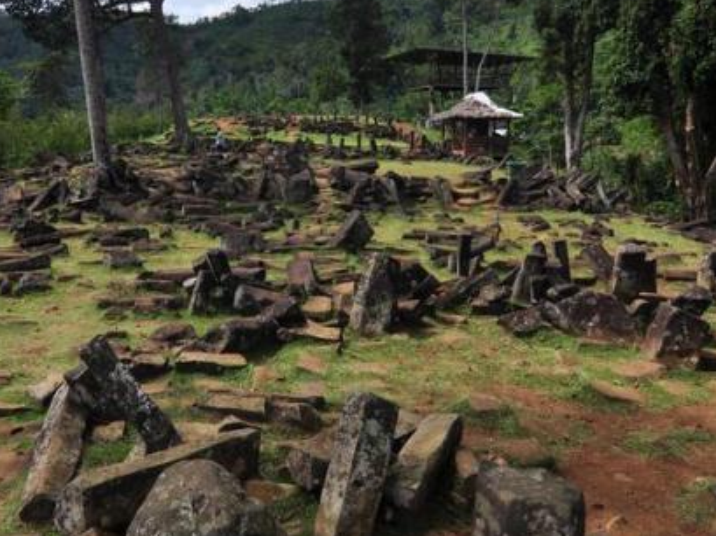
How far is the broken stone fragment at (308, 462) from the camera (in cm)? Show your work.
Endpoints: (314, 435), (314, 493)
Real span ≈ 26.0 cm
Span in the image = 493 - 435 = 58 px
Focal length ≈ 710 px
Depth = focal length · real span / span in the image = 710 · 26.0 / 58 = 318.3 cm
